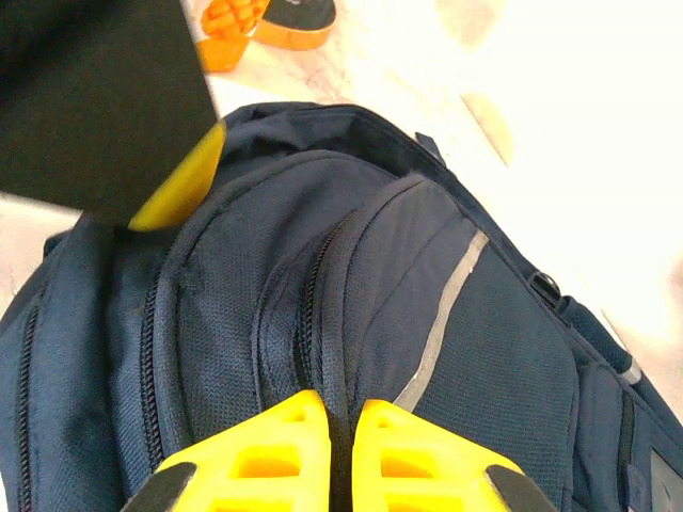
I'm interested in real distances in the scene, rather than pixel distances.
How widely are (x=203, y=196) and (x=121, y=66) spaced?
0.050 m

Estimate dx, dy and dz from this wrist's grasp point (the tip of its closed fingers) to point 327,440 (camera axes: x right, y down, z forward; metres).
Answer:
(-0.003, -0.005, -0.021)

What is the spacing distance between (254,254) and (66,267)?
0.173ft

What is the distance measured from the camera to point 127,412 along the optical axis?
0.104 m

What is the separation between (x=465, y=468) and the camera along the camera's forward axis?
0.063 meters

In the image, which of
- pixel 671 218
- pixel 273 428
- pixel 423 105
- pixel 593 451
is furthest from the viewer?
pixel 423 105

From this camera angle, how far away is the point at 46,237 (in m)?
0.220

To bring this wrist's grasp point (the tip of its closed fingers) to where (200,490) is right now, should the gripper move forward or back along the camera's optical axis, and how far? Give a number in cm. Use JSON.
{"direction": "back", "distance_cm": 3.6}

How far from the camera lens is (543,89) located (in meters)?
0.440

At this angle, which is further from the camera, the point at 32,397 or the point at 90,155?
the point at 32,397

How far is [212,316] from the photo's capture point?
0.114 meters

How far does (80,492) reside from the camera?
0.095m

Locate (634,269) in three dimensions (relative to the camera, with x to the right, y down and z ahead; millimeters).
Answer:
(280, 9, 397)

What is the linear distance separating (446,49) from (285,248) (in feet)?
1.625

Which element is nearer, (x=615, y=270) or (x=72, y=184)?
(x=72, y=184)

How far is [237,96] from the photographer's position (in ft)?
1.113

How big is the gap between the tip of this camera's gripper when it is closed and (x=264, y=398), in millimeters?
23

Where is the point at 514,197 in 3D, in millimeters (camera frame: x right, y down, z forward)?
(191, -68, 461)

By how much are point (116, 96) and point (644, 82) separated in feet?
1.440

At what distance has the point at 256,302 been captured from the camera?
0.122 metres

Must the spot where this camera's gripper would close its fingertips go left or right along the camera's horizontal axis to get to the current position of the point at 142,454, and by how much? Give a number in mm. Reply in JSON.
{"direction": "left", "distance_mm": 48}

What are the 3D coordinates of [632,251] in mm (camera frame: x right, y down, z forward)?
(277, -8, 396)

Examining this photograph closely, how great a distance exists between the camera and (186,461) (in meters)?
0.064

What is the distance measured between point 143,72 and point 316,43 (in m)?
0.385

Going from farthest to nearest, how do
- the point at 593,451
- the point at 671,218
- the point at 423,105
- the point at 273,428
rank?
the point at 423,105 → the point at 671,218 → the point at 593,451 → the point at 273,428

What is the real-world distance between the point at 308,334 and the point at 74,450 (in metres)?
0.061

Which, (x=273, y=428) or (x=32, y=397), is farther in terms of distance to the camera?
(x=32, y=397)
